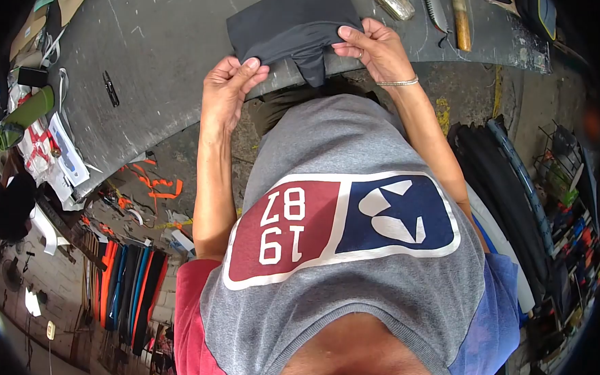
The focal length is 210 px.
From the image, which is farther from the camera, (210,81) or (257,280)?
(210,81)

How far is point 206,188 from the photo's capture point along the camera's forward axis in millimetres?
317

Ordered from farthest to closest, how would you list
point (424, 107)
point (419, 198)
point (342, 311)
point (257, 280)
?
point (424, 107)
point (419, 198)
point (257, 280)
point (342, 311)

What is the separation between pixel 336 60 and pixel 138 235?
129.63 inches

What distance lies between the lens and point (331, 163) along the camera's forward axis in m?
0.224

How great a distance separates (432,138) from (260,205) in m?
0.277

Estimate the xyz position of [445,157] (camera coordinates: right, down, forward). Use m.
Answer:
(0.234, -0.049, 0.276)

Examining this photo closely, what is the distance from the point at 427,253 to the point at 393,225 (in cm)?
4.2

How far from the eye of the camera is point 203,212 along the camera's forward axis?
326 mm

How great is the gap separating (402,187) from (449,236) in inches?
2.91

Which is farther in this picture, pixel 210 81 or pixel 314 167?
pixel 210 81

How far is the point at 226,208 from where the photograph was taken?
1.129 feet

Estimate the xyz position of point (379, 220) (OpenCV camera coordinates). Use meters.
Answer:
(0.073, 0.030, 0.181)

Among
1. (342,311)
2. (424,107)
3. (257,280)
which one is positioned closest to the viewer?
(342,311)

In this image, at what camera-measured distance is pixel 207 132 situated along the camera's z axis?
280mm

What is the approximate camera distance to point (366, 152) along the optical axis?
0.752 ft

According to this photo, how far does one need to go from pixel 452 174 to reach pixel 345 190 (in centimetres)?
20.9

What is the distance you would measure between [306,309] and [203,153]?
263mm

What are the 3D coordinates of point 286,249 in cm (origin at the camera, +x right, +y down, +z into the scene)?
(-1.1, 5.5, 18.1)

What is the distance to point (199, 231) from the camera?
334 mm

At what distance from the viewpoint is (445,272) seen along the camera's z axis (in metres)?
0.141

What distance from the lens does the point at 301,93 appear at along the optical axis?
0.575m
